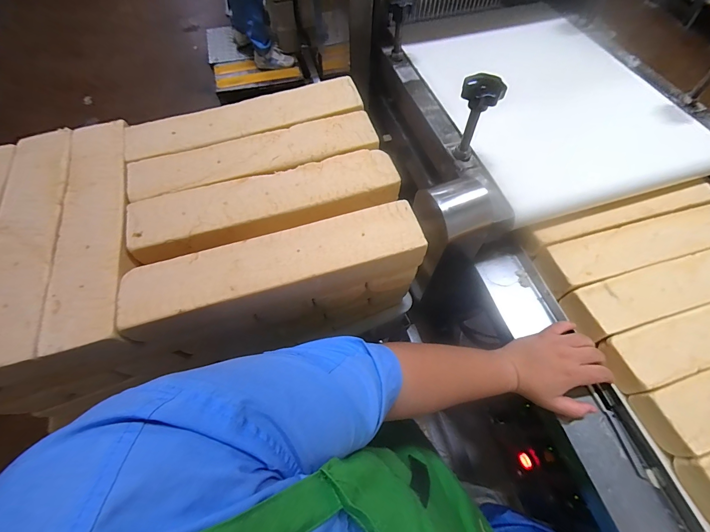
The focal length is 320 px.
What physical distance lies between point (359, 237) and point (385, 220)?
0.137ft

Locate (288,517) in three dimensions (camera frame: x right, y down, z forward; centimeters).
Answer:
(-3.9, 14.8, 18.9)

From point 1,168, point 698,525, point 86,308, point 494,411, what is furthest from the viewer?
point 494,411

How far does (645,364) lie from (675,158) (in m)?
0.403

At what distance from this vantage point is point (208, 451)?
17.6cm

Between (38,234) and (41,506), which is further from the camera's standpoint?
(38,234)

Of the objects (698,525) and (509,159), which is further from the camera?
(509,159)

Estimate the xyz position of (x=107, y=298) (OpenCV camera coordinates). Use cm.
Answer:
(-27.3, 3.6, 35.2)

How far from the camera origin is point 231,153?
463 millimetres

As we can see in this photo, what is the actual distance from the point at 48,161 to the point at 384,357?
0.546 metres

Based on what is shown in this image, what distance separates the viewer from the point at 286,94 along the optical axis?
1.661ft

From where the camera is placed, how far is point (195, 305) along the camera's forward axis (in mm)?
348

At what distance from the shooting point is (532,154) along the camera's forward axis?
646 mm

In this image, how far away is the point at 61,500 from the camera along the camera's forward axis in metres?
0.142

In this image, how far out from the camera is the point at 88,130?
0.496 meters

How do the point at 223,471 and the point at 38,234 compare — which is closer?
the point at 223,471

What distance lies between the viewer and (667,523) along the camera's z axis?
38.8 cm

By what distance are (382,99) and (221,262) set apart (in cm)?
63.0

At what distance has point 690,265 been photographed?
512 millimetres

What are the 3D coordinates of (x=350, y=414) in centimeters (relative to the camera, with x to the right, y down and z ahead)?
(-0.4, 13.0, 28.0)

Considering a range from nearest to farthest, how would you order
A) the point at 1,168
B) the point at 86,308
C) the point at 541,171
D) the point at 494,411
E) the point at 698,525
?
the point at 86,308, the point at 698,525, the point at 1,168, the point at 541,171, the point at 494,411

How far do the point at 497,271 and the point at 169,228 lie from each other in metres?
0.518

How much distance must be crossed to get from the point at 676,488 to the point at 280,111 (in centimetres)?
74.2
